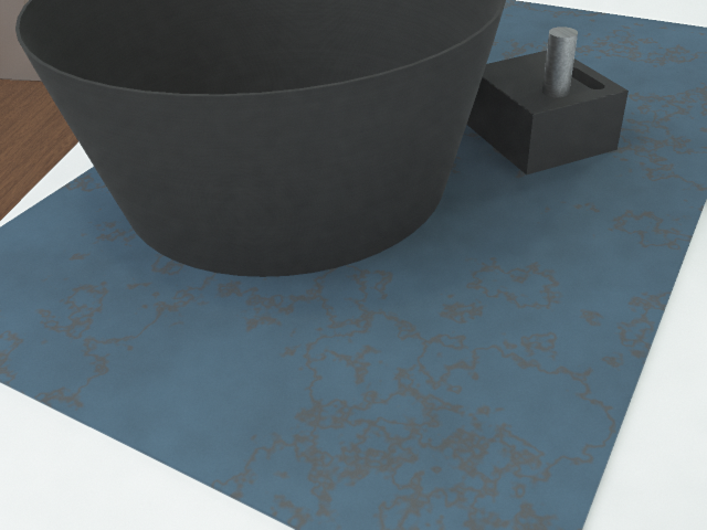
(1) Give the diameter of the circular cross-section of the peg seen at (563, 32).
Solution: 16 millimeters
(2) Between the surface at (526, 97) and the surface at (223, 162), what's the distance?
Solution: 207 millimeters
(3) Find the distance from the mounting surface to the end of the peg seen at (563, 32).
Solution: 37 millimeters
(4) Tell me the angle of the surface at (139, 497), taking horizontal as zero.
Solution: 0°
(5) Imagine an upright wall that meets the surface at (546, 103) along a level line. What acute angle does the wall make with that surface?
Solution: 90°
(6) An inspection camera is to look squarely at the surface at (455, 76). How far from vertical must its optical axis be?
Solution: 77°
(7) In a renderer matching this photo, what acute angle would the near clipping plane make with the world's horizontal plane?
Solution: 52°
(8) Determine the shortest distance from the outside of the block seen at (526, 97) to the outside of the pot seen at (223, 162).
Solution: 23 millimeters
